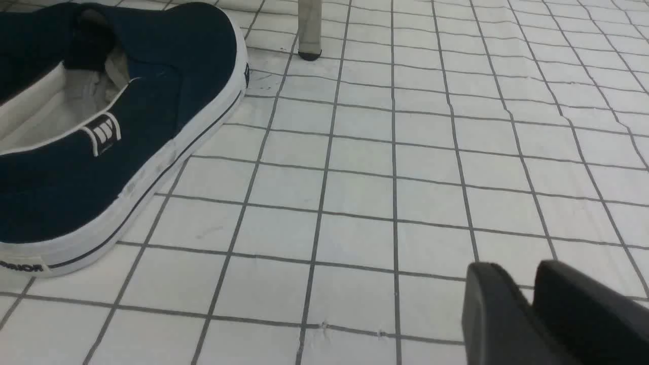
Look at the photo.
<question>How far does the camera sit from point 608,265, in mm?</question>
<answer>~309mm.</answer>
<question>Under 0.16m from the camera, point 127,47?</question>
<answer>No.</answer>
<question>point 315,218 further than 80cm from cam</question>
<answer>No.</answer>
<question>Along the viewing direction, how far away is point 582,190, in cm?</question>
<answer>~36.2cm.</answer>
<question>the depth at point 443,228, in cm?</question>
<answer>~32.3cm.</answer>
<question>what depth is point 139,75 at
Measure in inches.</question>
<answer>~13.1in.</answer>
